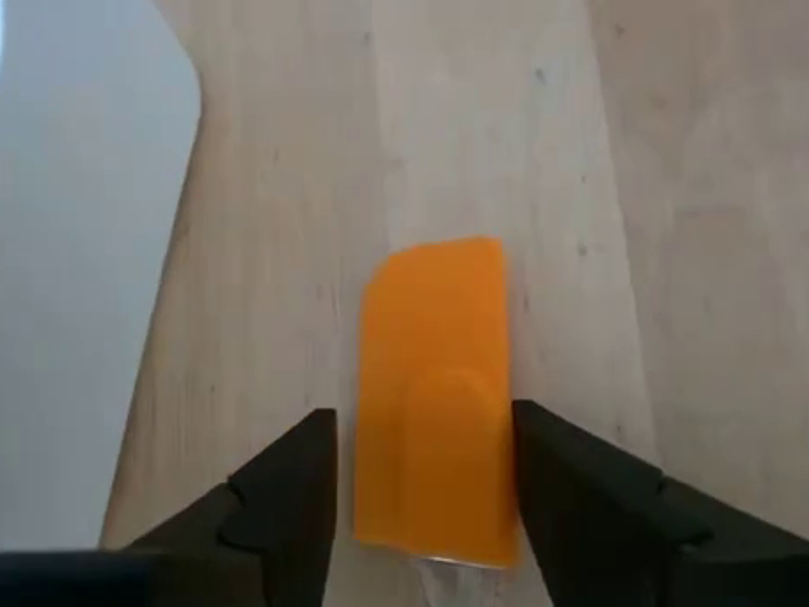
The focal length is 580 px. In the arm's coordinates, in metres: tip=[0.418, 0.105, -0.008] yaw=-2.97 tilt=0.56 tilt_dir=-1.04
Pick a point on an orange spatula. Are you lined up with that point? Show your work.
Orange spatula: pixel (435, 409)
Where the gripper would land: (417, 425)
Offset right in the image ≈ 0.005 m
Offset up in the image ≈ 0.003 m
Image right, in the arm's axes = (cos(yaw), sin(yaw)) = (cos(-2.97), sin(-2.97)) = (-0.985, -0.171)
Image up, in the arm's axes = (-sin(yaw), cos(yaw)) = (0.171, -0.985)
Move = offset right × image right + offset up × image up = 0.005 × (-0.985, -0.171) + 0.003 × (0.171, -0.985) = (-0.004, -0.004) m
New position = tip + move = (0.418, 0.105) + (-0.004, -0.004) = (0.414, 0.101) m
Distance to move = √((-0.004)² + (-0.004)²) = 0.006 m
Lined up (within 0.02 m)? 0.006 < 0.02, so yes
